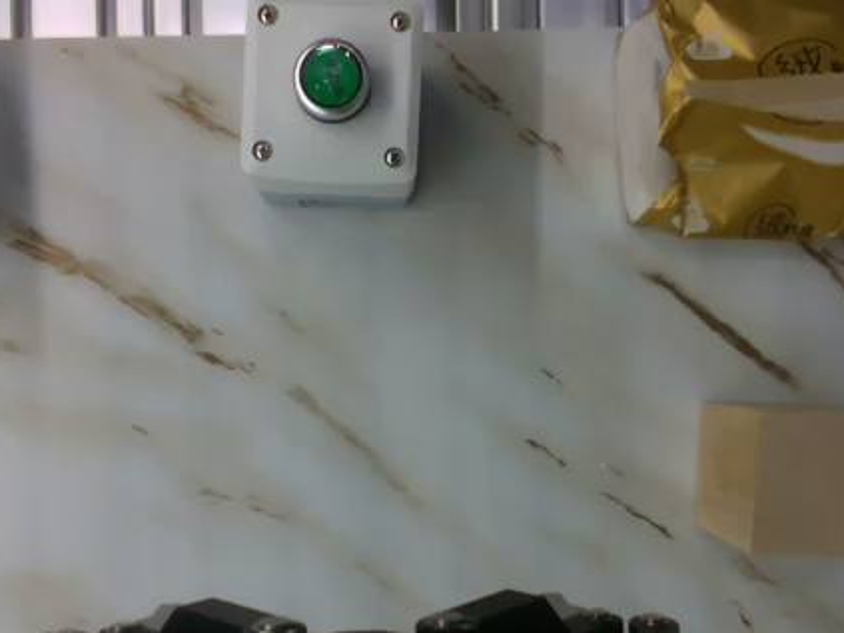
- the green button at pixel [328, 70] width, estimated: 2.3 cm
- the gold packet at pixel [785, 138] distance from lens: 37.2 cm
